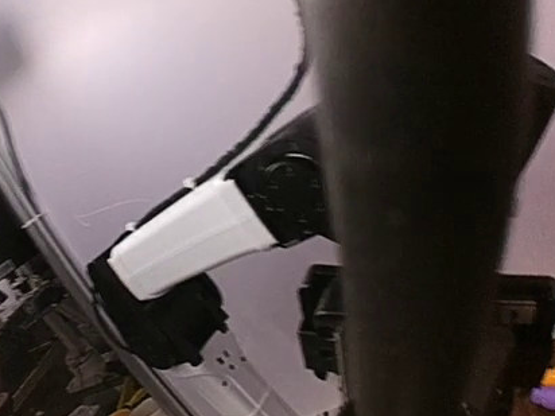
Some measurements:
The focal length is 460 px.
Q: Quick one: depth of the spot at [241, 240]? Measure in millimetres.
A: I'd estimate 281 mm.
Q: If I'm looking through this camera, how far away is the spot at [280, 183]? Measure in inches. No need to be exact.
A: The spot at [280, 183] sits about 10 in away.
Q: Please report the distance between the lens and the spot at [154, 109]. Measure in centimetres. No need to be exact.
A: Roughly 58 cm from the viewpoint.
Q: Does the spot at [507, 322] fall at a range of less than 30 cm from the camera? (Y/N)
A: Y
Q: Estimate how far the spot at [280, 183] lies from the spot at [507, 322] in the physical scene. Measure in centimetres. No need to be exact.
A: Around 14 cm.
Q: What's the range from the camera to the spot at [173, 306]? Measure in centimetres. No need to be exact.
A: The camera is 40 cm from the spot at [173, 306].
